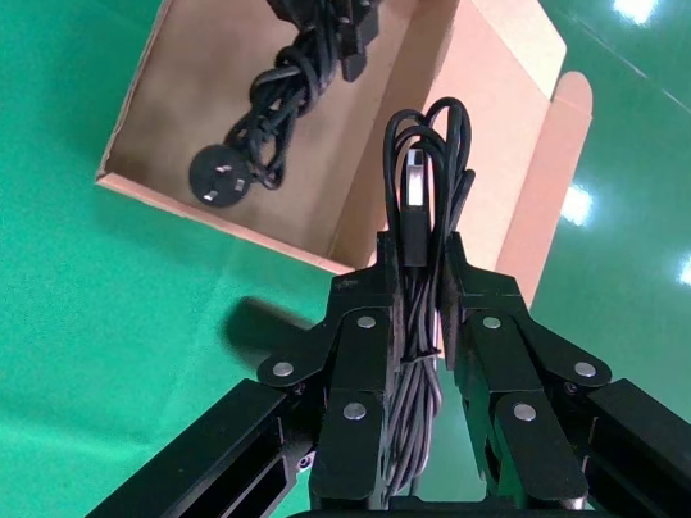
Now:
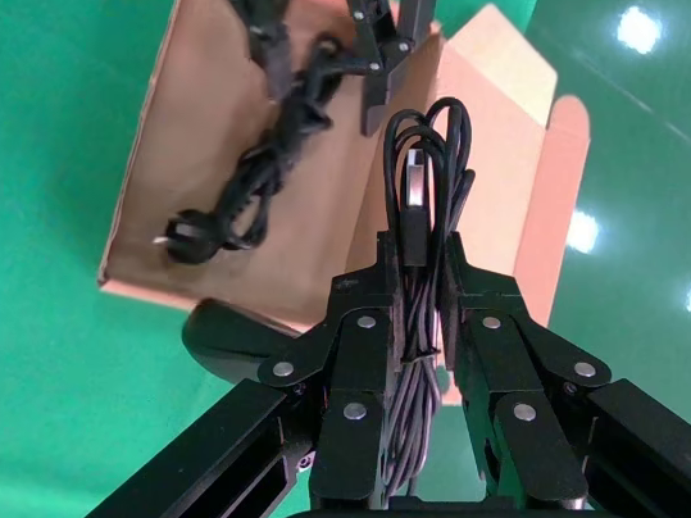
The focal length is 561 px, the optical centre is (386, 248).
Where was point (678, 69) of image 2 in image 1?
[676, 34]
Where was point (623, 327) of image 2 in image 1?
[615, 290]
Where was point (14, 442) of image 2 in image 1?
[12, 383]
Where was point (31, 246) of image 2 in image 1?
[26, 189]
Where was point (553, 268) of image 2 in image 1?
[546, 236]
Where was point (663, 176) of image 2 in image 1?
[658, 141]
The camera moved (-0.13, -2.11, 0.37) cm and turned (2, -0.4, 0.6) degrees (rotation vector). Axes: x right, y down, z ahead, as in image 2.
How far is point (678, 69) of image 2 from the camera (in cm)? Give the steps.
Same point in image 1: (676, 34)
Lens distortion: small
Corrected for the turn = (676, 34) rotated by (-2, 0.4, -0.6) degrees = (675, 52)
Disparity in y = 52 − 69 = -17 px
Pixels from centre = 52 − 248 = -196 px
Depth = (focal length × move down − pixels from centre × move ahead) ÷ disparity = (561 × (-2.11) − (-196) × 0.37) ÷ (-17) = (-1183.71 − (-72.52)) ÷ (-17) = -1111.19 ÷ (-17) = 65.4 cm
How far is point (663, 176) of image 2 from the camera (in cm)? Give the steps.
Same point in image 1: (658, 141)
Lens distortion: small
Corrected for the turn = (658, 141) rotated by (-2, 0.4, -0.6) degrees = (660, 158)
Disparity in y = 158 − 176 = -18 px
Pixels from centre = 158 − 248 = -90 px
Depth = (focal length × move down − pixels from centre × move ahead) ÷ disparity = (561 × (-2.11) − (-90) × 0.37) ÷ (-18) = (-1183.71 − (-33.3)) ÷ (-18) = -1150.41 ÷ (-18) = 63.9 cm
